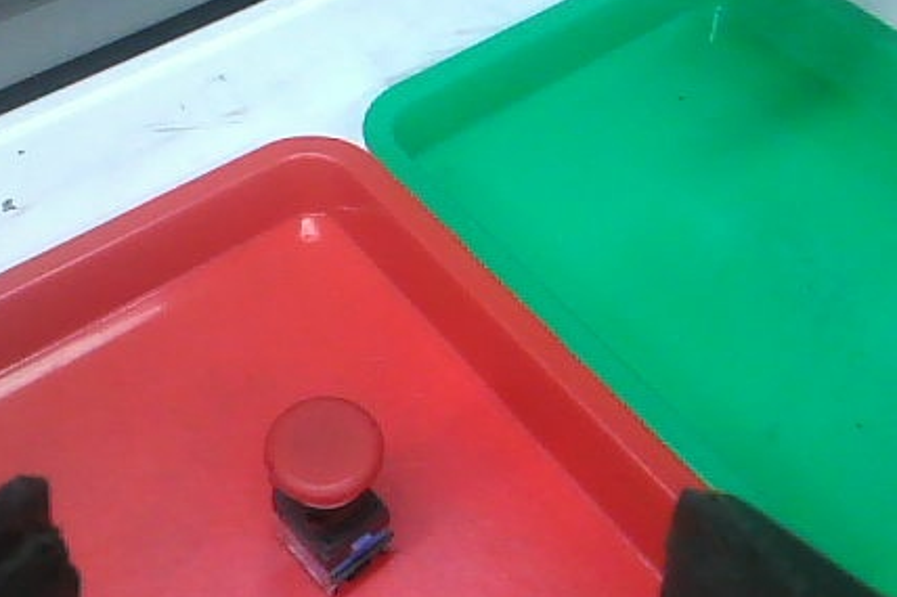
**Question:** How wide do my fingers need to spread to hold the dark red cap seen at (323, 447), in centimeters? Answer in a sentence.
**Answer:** In reality, the dark red cap seen at (323, 447) is 3.6 cm wide.

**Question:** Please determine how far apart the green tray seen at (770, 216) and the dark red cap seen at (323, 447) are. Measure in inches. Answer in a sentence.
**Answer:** distance from the green tray seen at (770, 216) to the dark red cap seen at (323, 447) is roughly 10.6 in

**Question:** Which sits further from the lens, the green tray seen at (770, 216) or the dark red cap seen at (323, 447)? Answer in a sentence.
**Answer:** Depth comparison of the dark red cap seen at (323, 447) and the green tray seen at (770, 216): the farther is the green tray.

